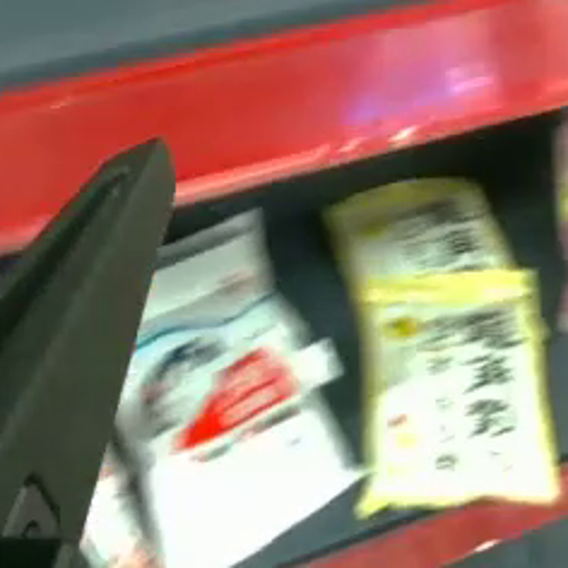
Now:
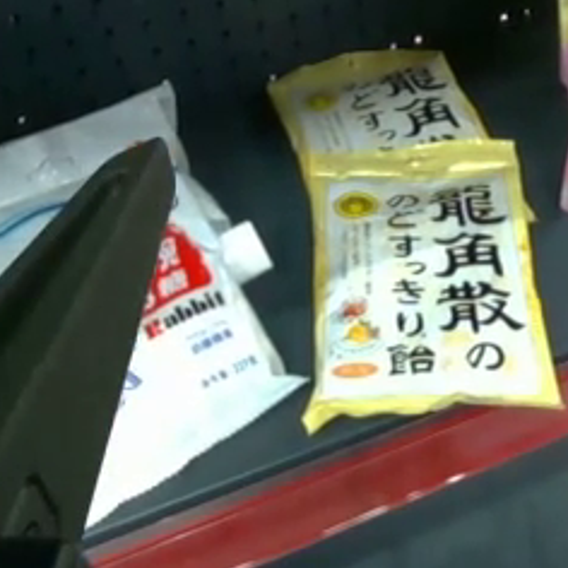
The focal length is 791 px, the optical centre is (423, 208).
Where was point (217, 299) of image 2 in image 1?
[297, 409]
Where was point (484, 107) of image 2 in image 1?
[512, 231]
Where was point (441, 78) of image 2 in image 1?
[475, 209]
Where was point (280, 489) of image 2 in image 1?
[344, 558]
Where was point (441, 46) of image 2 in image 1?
[477, 174]
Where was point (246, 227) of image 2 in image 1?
[324, 343]
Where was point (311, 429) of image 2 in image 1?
[368, 512]
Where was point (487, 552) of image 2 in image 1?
out of view
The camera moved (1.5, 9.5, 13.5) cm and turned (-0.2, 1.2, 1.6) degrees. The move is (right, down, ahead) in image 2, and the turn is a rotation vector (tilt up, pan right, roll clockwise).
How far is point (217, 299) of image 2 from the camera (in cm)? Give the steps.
Match in image 1: (297, 409)
Lens distortion: small
Without the rotation = (297, 409) rotated by (0.2, -1.2, -1.6) degrees = (286, 410)
Disparity in y = 410 - 299 = 111 px
Pixels from centre = 410 - 208 = 202 px
Depth = (focal length · move down - pixels from centre · move ahead) / disparity = (791 · 9.5 - 202 · 13.5) / 111 = (7514.5 - 2727) / 111 = 4787.5 / 111 = 43.1 cm
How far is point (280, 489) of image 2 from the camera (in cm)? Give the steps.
Match in image 1: (344, 558)
Lens distortion: small
Without the rotation = (344, 558) rotated by (0.2, -1.2, -1.6) degrees = (337, 558)
Disparity in y = 558 - 489 = 69 px
Pixels from centre = 558 - 208 = 350 px
Depth = (focal length · move down - pixels from centre · move ahead) / disparity = (791 · 9.5 - 350 · 13.5) / 69 = (7514.5 - 4725) / 69 = 2789.5 / 69 = 40.4 cm
